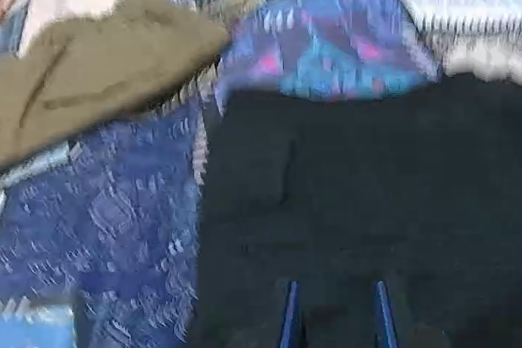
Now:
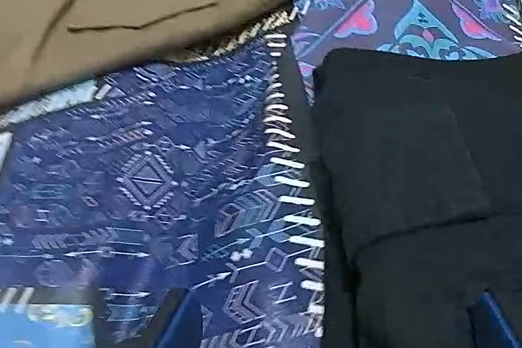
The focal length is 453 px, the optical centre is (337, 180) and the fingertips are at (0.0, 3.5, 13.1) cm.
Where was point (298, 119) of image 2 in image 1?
[213, 151]
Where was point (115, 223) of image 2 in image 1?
[89, 245]
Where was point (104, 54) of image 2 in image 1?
[73, 120]
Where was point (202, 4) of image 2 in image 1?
[145, 70]
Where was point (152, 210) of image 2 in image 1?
[116, 232]
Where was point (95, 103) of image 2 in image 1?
[69, 160]
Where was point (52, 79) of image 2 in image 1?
[34, 145]
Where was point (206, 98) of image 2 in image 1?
[155, 145]
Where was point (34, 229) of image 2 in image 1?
[28, 256]
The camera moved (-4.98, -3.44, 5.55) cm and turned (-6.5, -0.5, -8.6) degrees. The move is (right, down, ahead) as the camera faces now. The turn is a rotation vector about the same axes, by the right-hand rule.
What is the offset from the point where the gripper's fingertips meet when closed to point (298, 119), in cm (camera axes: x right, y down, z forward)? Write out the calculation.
Match in image 1: (213, 151)
Lens distortion: small
Without the rotation = (213, 151) rotated by (6.5, 0.5, 8.6) degrees = (225, 81)
Disparity in x = 225 - 298 = -73 px
Pixels from centre = 225 - 337 = -112 px
Depth = (focal length * move right - pixels from centre * move ahead) / disparity = (453 * (-4.98) - (-112) * 5.55) / (-73) = (-2255.94 - (-621.6)) / (-73) = -1634.34 / (-73) = 22.4 cm
Right of the camera = (x - centre x) * depth / focal length = (298 - 337) * 22.4 / 453 = -1.9 cm
Down from the camera = (y - centre y) * depth / focal length = (119 - 180) * 22.4 / 453 = -3.0 cm
From the fingertips = (right, down, depth) - fingertips = (-1.9, -3.0, 22.4) - (0.0, 3.5, 13.1) = (-1.9, -6.5, 9.3) cm
Between the fingers? no
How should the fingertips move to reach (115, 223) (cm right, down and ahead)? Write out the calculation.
Match in image 1: (89, 245)
Lens distortion: large, but it mostly cancels out here
Without the rotation = (89, 245) rotated by (6.5, 0.5, 8.6) degrees = (92, 156)
Disparity in y = 156 - 223 = -67 px
Pixels from centre = 156 - 180 = -24 px
Depth = (focal length * move down - pixels from centre * move ahead) / disparity = (453 * (-3.44) - (-24) * 5.55) / (-67) = (-1558.32 - (-133.2)) / (-67) = -1425.12 / (-67) = 21.3 cm
Right of the camera ≈ -11.4 cm
Down from the camera ≈ 2.2 cm
From the fingertips = (right, down, depth) - fingertips = (-11.4, 2.2, 21.3) - (0.0, 3.5, 13.1) = (-11.4, -1.3, 8.2) cm
Between the fingers? no
